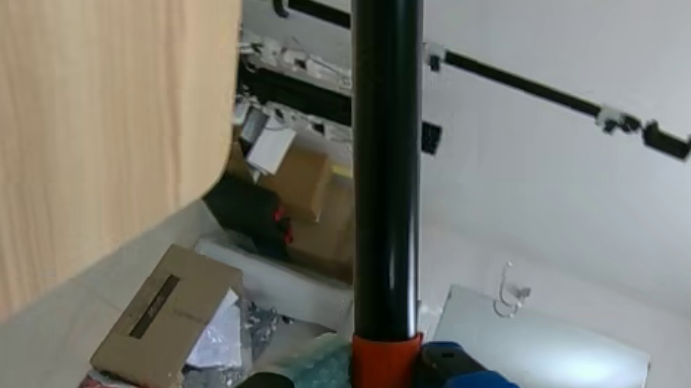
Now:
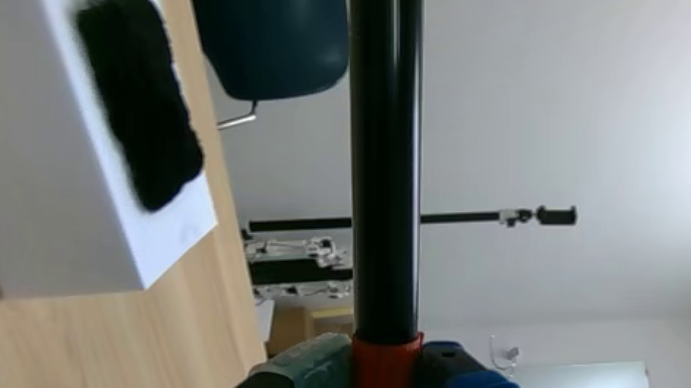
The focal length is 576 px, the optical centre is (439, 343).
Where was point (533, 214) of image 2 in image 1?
[640, 128]
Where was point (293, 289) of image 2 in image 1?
[321, 126]
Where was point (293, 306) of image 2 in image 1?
[315, 150]
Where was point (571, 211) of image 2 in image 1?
[687, 143]
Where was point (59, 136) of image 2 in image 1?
out of view
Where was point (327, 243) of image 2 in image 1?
hidden
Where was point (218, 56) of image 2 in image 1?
out of view
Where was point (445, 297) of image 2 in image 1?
[478, 205]
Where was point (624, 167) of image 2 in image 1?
out of view
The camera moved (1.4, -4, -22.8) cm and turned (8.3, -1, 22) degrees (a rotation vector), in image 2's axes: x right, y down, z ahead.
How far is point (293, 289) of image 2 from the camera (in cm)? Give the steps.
In image 1: (321, 126)
Lens distortion: small
Without the rotation = (321, 126) rotated by (-8.3, 1, -22) degrees = (281, 270)
Parallax in y = 270 − 289 = -19 px
Pixels from centre = 270 − 343 = -73 px
Depth = (focal length × move down − pixels from centre × move ahead) ÷ parallax = (576 × (-4) − (-73) × (-22.8)) ÷ (-19) = (-2304 − 1664.4) ÷ (-19) = -3968.4 ÷ (-19) = 208.9 cm
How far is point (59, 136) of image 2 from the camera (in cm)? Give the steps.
In image 1: out of view, so can't triangulate
Estimated depth ≈ 25.0 cm
